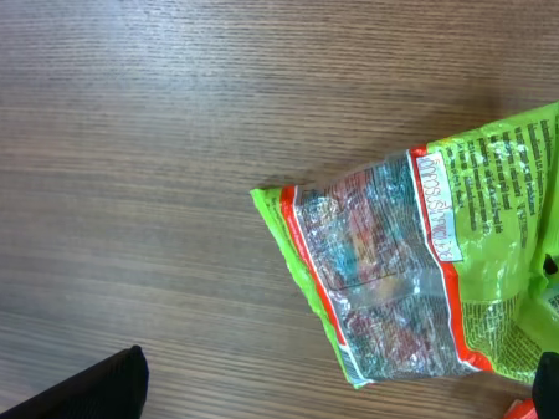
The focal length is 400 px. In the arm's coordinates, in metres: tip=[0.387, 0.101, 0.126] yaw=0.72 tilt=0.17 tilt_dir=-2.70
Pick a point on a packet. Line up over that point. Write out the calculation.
Packet: at (416, 241)
Where the gripper would land: (377, 212)
Error right in the image ≈ 0.018 m
Error up in the image ≈ -0.011 m
Image right, in the arm's axes = (cos(yaw), sin(yaw)) = (cos(0.72), sin(0.72)) = (0.752, 0.659)
Image up, in the arm's axes = (-sin(yaw), cos(yaw)) = (-0.659, 0.752)
Move = error right · image right + error up · image up = 0.018 · (0.752, 0.659) + (-0.011) · (-0.659, 0.752) = (0.021, 0.004) m
New position = tip + move = (0.387, 0.101) + (0.021, 0.004) = (0.408, 0.105) m
Length of the move = √(0.021² + 0.004²) = 0.021 m
Lined up before moving (within 0.02 m)? 0.021 ≥ 0.02, so no
